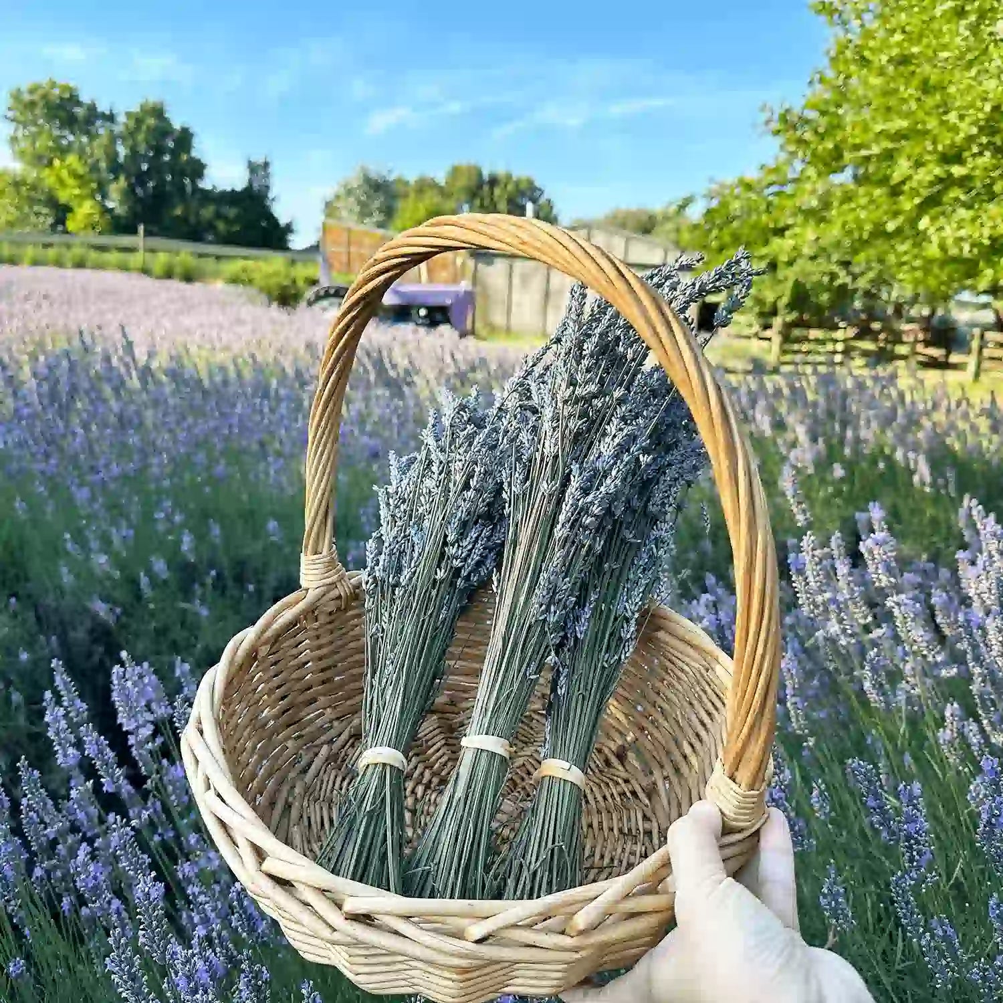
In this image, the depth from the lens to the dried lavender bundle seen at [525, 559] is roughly 81.2 centimetres.
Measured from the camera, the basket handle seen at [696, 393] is 75.3 centimetres away.
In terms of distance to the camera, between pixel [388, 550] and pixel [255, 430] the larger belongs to pixel [255, 430].
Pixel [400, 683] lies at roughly 81.2 centimetres from the camera.
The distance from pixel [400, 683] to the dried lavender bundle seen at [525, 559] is 10.4 centimetres.
